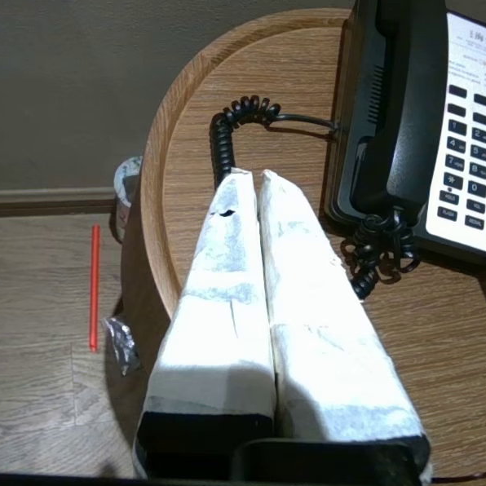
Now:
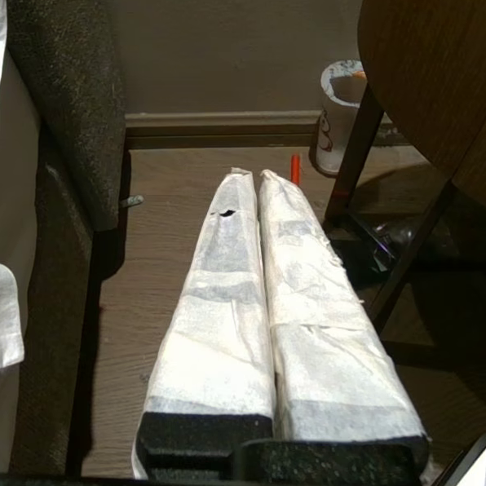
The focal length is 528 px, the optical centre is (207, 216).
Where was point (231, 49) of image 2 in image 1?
[22, 149]
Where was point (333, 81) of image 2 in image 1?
[125, 180]
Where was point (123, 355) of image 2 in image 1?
out of view
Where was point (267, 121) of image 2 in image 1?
[66, 197]
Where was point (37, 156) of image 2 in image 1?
out of view
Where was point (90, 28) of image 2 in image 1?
out of view
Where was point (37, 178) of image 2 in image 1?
out of view
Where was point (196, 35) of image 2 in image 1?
out of view
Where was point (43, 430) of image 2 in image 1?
out of view
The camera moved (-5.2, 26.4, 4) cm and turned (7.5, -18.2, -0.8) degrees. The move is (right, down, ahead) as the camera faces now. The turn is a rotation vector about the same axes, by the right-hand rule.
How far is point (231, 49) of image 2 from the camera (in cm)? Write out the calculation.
Same point in image 1: (22, 149)
Lens distortion: small
With the camera's turn undone = (22, 149) rotated by (-7.5, 18.2, 0.8) degrees = (198, 220)
Shift in y = 220 − 49 = 171 px
Pixels from centre = 220 − 216 = 4 px
Depth = (focal length × move down − pixels from centre × move ahead) ÷ shift = (528 × 26.4 − 4 × 4) ÷ 171 = (13939.2 − 16) ÷ 171 = 13923.2 ÷ 171 = 81.4 cm
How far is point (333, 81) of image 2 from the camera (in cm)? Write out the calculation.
Same point in image 1: (125, 180)
Lens distortion: small
With the camera's turn undone = (125, 180) rotated by (-7.5, 18.2, 0.8) degrees = (294, 250)
Shift in y = 250 − 81 = 169 px
Pixels from centre = 250 − 216 = 34 px
Depth = (focal length × move down − pixels from centre × move ahead) ÷ shift = (528 × 26.4 − 34 × 4) ÷ 169 = (13939.2 − 136) ÷ 169 = 13803.2 ÷ 169 = 81.7 cm
